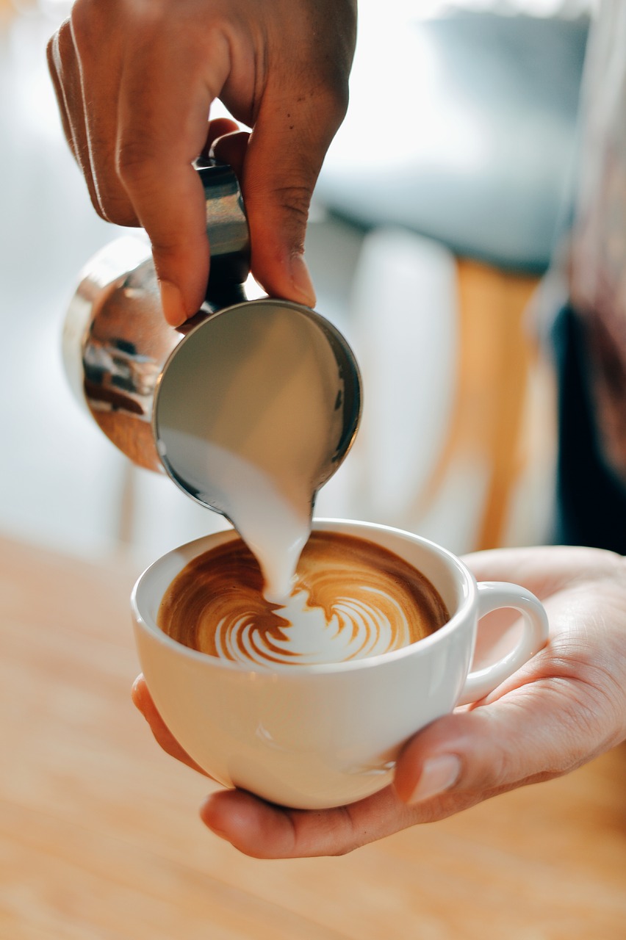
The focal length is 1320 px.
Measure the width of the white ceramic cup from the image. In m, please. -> roughly 0.106 m
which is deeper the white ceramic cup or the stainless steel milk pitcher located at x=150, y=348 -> the stainless steel milk pitcher
